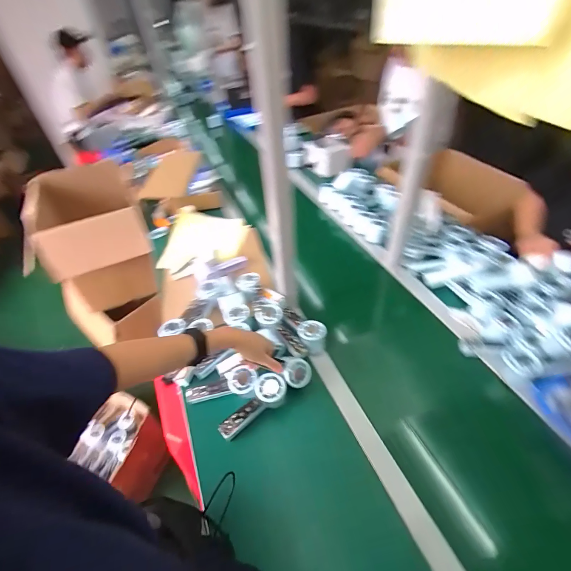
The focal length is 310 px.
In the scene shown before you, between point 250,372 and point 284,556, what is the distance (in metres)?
0.329

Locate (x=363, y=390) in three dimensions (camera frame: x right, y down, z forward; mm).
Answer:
(172, 232, 687)

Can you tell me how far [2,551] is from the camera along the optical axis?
171 millimetres

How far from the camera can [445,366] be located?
2.255ft

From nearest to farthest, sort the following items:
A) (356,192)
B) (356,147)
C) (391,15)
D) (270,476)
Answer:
(391,15) → (270,476) → (356,192) → (356,147)

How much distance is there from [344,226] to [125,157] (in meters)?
1.697

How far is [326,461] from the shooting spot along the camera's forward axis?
25.59 inches

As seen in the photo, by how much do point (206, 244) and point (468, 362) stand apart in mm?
903

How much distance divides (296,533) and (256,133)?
1.689m

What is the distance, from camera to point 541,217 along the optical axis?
918 millimetres

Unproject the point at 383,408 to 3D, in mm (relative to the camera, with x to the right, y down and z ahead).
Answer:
(210, 263, 666)

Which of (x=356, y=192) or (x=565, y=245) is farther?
(x=356, y=192)

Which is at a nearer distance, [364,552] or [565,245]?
[364,552]

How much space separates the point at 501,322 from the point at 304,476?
53.8 centimetres

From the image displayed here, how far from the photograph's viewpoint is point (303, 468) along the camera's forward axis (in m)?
0.646

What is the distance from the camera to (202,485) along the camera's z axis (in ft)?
2.016

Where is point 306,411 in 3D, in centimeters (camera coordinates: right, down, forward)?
(4.8, 28.0, 68.9)

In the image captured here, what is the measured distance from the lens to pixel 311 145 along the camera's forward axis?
1413 millimetres

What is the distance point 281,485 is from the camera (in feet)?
2.070

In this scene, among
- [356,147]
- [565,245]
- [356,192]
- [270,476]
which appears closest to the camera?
[270,476]

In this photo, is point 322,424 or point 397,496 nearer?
point 397,496

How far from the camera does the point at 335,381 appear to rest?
0.699 m

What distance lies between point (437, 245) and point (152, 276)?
3.512ft
